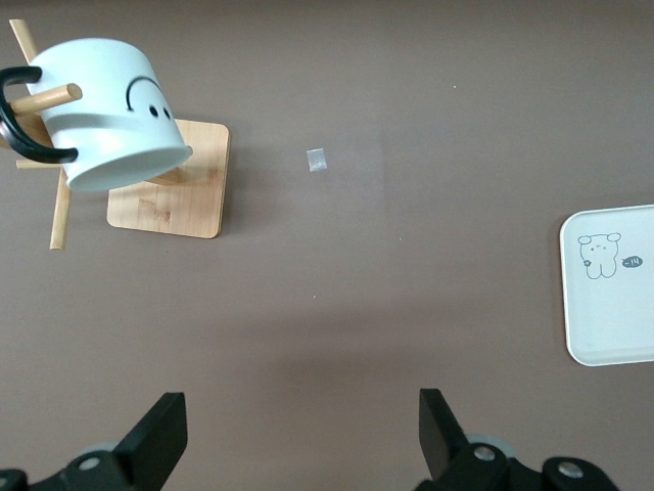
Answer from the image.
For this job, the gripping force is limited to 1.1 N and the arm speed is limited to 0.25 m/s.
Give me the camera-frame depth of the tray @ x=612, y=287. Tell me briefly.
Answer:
Maybe 55.4 cm.
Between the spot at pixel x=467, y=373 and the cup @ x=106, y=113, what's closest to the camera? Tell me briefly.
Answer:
The cup @ x=106, y=113 is in front.
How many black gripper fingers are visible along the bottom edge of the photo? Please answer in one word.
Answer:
Two
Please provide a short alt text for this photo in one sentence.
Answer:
A white mug with a drawn face hangs on a wooden stand, with a white tray to the right and black gripper fingers below.
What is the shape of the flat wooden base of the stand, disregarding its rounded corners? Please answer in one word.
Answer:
Square
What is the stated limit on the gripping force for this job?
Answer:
1.1 N
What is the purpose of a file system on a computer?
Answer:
A file system organises how data is stored, named and retrieved on a storage device.
